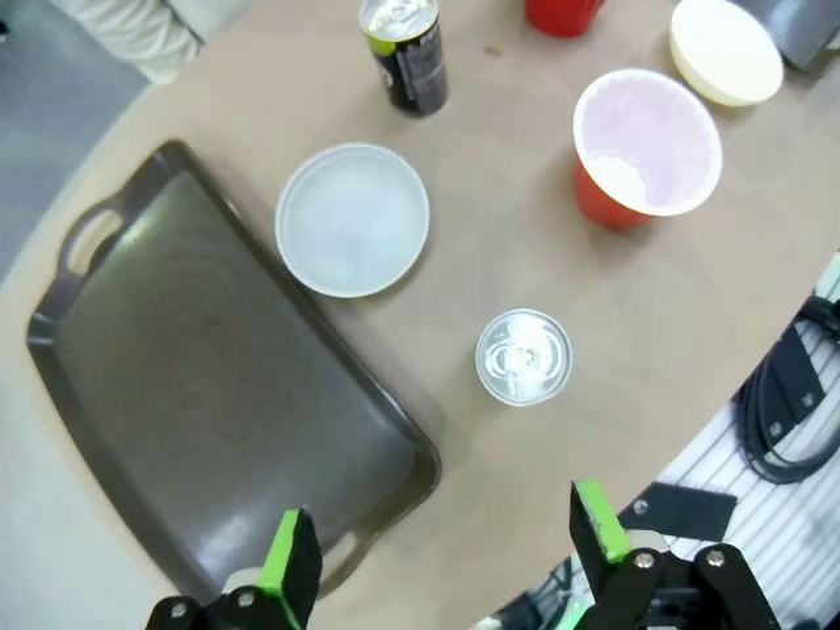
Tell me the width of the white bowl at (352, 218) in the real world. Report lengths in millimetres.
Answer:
About 116 millimetres, judging by the image.
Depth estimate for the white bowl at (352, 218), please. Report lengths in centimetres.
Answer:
About 35.1 centimetres from the camera.
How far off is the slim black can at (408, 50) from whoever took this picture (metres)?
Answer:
That's 0.286 metres.
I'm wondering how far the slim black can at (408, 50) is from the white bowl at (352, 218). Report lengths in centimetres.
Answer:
roughly 13.1 centimetres
